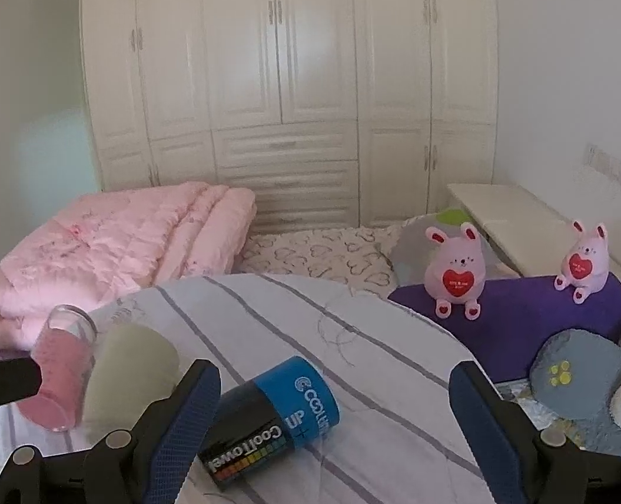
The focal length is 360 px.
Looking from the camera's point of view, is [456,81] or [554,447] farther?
[456,81]

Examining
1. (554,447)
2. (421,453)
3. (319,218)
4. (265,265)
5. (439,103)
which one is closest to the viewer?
(554,447)

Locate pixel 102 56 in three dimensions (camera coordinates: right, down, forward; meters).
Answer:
(-1.248, -1.173, 1.665)

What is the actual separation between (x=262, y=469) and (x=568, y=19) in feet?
5.45

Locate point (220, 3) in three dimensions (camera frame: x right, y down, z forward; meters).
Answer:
(-0.497, -1.327, 1.565)

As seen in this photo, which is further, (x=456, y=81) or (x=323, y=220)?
(x=323, y=220)

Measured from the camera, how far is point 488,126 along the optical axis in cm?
177.9

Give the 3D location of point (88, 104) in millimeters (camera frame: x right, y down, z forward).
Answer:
(-1371, -920, 1797)

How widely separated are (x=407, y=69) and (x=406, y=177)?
0.61m

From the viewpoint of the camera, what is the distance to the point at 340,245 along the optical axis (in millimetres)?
1505

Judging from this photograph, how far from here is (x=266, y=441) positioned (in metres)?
0.22

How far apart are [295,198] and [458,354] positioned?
5.772 ft

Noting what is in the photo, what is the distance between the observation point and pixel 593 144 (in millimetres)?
968

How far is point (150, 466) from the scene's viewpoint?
64 millimetres

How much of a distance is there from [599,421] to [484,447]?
0.65m

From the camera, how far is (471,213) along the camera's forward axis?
1316 mm

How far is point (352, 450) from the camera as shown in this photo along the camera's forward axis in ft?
0.82

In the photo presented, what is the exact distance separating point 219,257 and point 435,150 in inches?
53.50

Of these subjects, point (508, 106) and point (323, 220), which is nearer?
point (508, 106)

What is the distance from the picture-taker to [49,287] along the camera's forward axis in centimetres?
81.0

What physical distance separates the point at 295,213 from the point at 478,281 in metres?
1.54

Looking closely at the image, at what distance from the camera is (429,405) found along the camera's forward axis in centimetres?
28.0

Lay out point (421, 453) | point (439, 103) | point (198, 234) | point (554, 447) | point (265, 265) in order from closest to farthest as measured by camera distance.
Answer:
point (554, 447)
point (421, 453)
point (198, 234)
point (265, 265)
point (439, 103)
